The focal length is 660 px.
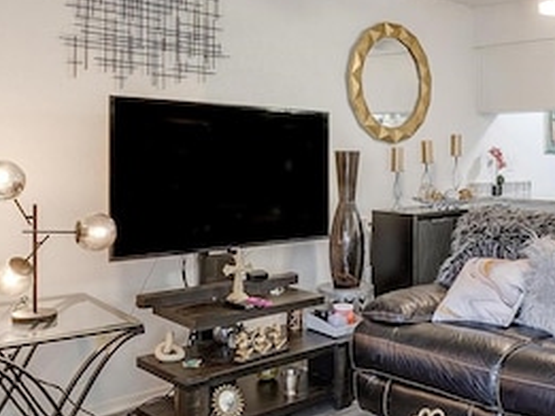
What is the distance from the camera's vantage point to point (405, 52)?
15.4 feet

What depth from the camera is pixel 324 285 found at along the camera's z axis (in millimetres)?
4176

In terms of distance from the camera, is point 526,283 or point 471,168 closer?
point 526,283

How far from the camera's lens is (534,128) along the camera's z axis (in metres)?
5.77

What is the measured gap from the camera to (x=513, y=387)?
241cm

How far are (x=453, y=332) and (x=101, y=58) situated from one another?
83.1 inches

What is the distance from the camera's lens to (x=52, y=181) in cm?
332

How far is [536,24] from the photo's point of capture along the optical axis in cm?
479

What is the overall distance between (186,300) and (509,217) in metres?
1.63

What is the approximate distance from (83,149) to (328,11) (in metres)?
1.77

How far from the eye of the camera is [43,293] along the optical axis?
3.30m

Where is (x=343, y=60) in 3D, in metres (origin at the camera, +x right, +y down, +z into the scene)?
(0.45, -0.97, 4.32)

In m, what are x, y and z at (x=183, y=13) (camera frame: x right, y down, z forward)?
(-0.46, -1.02, 3.62)

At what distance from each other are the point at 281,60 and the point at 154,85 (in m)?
0.84

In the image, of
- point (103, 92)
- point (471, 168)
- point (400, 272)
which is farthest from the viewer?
point (471, 168)

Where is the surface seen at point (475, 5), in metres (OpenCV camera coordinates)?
(1.60, -1.65, 5.10)

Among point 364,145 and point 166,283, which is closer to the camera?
point 166,283

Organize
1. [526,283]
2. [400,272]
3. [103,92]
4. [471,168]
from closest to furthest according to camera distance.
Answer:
[526,283] < [103,92] < [400,272] < [471,168]

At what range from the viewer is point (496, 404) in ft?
8.15

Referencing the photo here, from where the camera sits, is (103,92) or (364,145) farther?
(364,145)

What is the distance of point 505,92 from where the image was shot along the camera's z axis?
510cm

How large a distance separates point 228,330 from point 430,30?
2871 millimetres

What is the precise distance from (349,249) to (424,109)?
1.53 m
